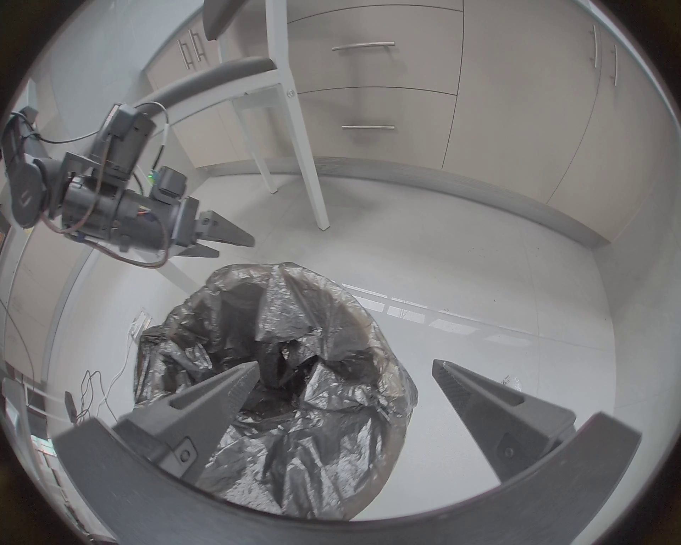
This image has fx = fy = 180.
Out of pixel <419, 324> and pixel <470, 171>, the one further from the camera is pixel <470, 171>.
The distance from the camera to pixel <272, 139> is 57.2 centimetres.
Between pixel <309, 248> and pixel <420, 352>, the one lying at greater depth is pixel <309, 248>.
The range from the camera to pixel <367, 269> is 44.6 centimetres.
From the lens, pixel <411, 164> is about 49.5 centimetres away.
